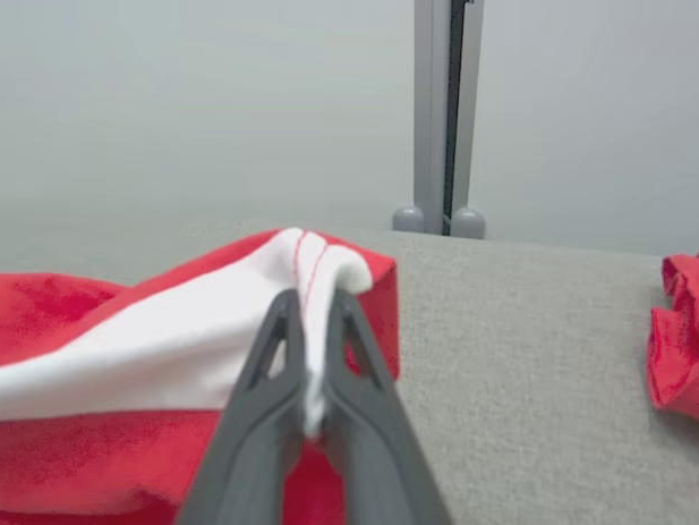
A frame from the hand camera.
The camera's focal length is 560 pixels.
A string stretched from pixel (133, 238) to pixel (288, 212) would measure 0.344m.
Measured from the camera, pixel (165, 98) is 0.696m away.
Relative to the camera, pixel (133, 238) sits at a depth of 0.398m.
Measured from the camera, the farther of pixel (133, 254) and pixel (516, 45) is pixel (516, 45).
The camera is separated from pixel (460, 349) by 0.268m.
